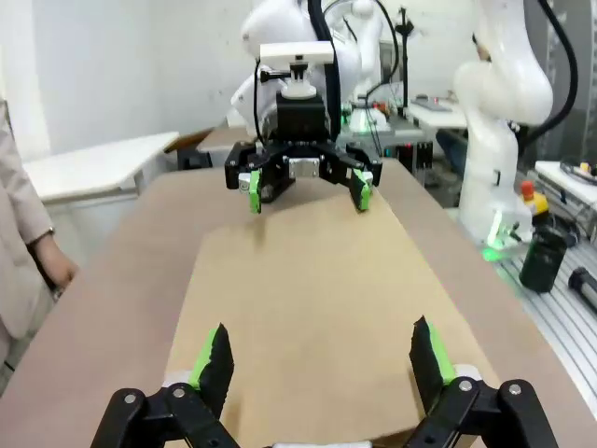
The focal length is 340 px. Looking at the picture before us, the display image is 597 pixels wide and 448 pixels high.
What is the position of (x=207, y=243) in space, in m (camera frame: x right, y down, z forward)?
(-0.092, 0.014, 0.334)

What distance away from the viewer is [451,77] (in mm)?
2857

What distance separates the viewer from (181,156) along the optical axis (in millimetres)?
2778

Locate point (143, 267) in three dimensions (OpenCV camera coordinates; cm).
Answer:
(-22.2, 5.4, 44.6)

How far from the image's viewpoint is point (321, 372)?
0.169 metres

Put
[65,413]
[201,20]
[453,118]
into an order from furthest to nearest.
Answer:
[201,20], [453,118], [65,413]

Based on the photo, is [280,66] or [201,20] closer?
[280,66]

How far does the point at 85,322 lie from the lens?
345mm

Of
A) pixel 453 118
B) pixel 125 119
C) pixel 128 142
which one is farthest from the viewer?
pixel 125 119

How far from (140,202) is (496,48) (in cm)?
75.5

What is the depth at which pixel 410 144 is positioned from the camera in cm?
176.0

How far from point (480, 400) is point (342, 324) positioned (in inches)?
4.44

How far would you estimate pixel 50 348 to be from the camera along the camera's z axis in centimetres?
30.3

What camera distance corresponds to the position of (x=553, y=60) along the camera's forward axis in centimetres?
214.6

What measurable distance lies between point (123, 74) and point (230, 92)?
1.016m

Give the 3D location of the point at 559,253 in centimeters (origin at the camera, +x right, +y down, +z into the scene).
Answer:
(48.2, 4.4, 49.3)

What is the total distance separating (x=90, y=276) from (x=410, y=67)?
3155mm

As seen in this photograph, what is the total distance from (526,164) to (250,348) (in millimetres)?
3751

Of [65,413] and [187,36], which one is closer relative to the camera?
[65,413]

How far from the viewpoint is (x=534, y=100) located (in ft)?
1.484

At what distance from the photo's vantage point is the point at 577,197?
27.82 inches

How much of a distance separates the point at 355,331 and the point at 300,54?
0.916 feet

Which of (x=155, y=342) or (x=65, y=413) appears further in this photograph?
(x=155, y=342)
